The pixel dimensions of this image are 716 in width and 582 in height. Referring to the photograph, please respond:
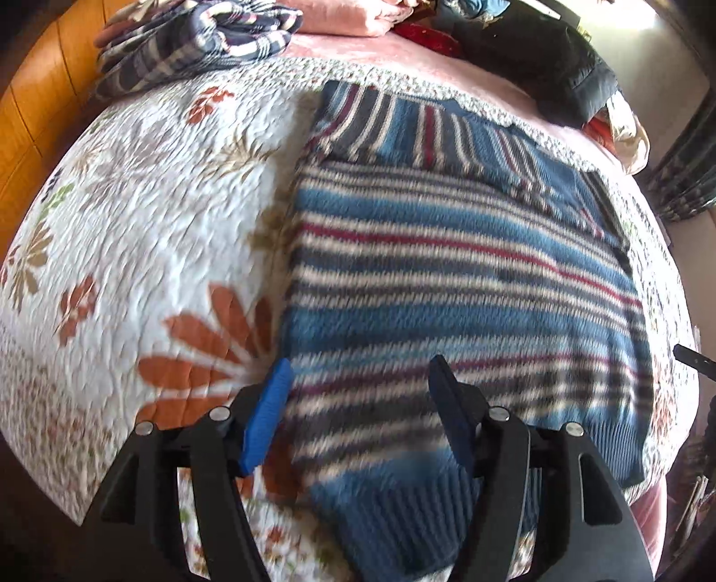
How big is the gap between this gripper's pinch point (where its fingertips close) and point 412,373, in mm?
65

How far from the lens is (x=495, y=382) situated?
189 mm

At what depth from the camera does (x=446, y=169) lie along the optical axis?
0.843 feet

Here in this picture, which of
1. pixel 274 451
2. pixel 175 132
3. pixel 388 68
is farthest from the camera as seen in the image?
pixel 388 68

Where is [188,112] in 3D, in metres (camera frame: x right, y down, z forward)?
(-0.239, -0.254, 0.265)

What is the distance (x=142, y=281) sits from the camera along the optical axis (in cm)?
17.5

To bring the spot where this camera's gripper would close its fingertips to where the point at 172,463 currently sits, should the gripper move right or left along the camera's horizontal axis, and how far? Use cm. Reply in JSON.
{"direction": "left", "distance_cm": 5.7}

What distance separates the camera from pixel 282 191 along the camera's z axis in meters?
0.235

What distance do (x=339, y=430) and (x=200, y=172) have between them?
0.273m

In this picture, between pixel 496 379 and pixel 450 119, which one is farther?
pixel 450 119

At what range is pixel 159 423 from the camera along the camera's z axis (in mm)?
139

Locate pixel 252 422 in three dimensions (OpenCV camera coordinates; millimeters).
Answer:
(-33, 40, 74)

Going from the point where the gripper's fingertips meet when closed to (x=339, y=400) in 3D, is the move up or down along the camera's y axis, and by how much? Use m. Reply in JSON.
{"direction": "down", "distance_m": 0.033}

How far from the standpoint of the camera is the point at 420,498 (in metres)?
0.145

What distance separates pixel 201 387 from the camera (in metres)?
0.160

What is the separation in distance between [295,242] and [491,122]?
0.402 m

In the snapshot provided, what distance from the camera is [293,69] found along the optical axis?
345 millimetres

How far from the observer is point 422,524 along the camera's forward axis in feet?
0.443

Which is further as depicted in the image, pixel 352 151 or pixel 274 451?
pixel 352 151

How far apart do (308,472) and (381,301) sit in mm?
126

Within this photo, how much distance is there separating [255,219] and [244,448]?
0.198m

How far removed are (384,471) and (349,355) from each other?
0.271 feet

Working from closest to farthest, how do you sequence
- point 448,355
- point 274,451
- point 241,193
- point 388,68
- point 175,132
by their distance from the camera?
point 274,451 < point 448,355 < point 241,193 < point 175,132 < point 388,68

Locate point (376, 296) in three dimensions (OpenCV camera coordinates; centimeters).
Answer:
(1.2, 0.1, 19.7)

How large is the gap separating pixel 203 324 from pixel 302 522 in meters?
0.157

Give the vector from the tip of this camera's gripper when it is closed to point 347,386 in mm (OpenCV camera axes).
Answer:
(-8, 25, 39)
